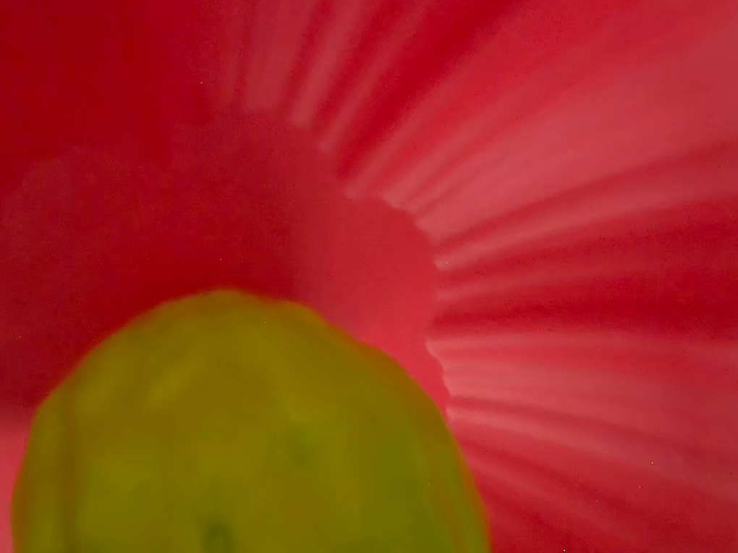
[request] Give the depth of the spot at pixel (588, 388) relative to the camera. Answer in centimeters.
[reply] I'd estimate 14.1 centimeters.
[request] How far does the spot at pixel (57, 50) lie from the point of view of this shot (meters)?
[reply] Maybe 0.078 meters.
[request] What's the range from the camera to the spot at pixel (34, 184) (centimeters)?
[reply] The camera is 8.7 centimeters from the spot at pixel (34, 184).
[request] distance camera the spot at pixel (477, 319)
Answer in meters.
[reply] It's 0.140 meters away.
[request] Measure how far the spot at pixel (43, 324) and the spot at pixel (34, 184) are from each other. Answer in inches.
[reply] I'd say 1.2 inches.
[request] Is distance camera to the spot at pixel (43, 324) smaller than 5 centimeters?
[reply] no
